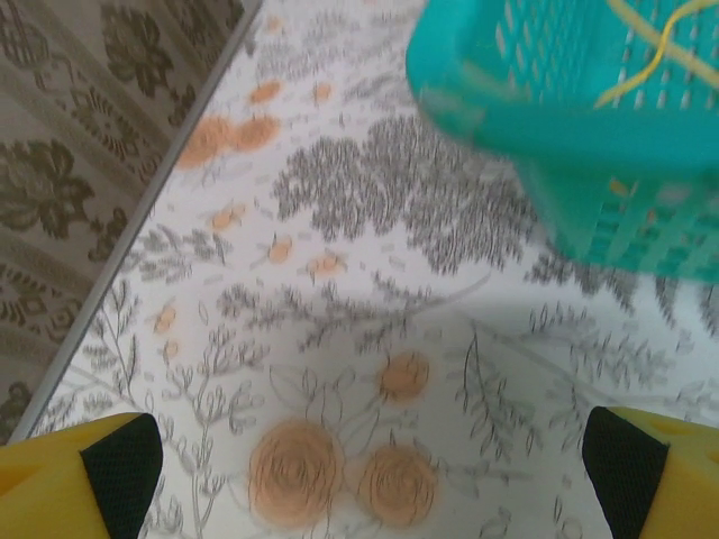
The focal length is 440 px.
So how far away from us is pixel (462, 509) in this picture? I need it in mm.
~146 mm
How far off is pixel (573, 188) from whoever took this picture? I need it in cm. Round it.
~11 cm
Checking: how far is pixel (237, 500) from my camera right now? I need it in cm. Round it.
~17 cm
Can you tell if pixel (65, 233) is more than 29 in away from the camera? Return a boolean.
false
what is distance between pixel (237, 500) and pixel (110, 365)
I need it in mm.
~104 mm
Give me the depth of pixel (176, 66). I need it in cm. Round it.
~39 cm
